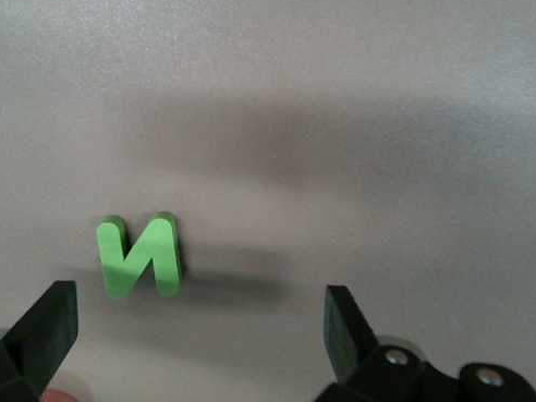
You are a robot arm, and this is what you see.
[request] Estimate the left/right move needed to align the gripper with the green letter. I need it in mm. A rough figure will do. Answer in JSON. Positive means right.
[reply] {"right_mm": -18}
